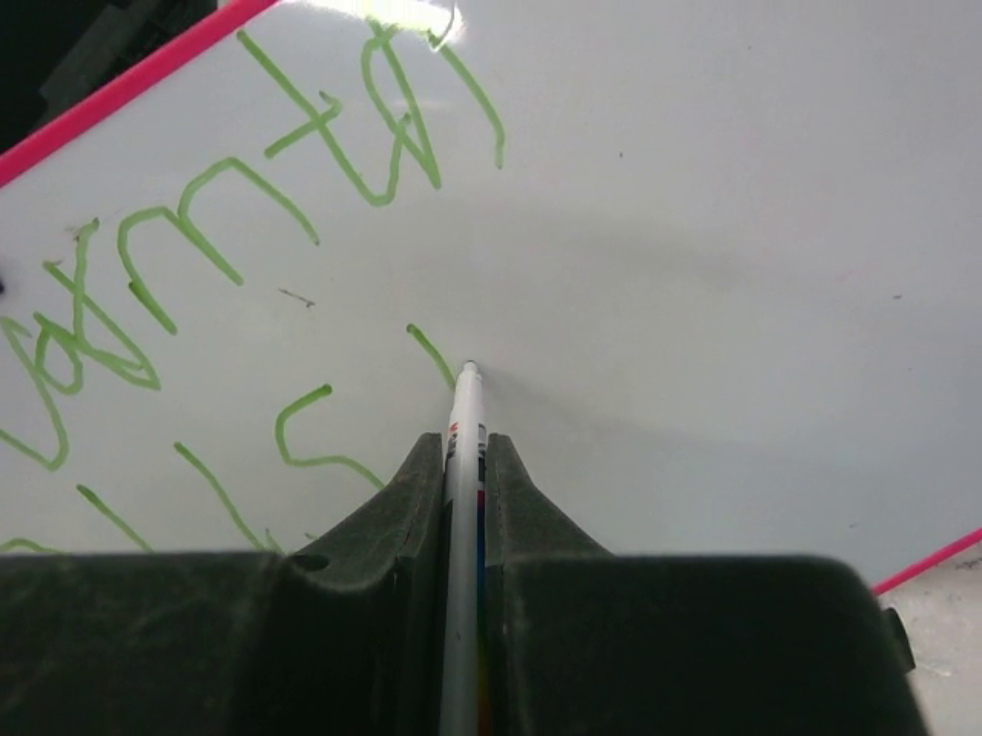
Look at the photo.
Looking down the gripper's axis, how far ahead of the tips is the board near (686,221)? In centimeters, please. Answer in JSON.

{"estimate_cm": 7}

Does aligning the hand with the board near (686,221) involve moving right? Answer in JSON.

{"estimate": true}

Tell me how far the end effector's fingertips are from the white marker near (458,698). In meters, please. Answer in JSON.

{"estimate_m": 0.07}

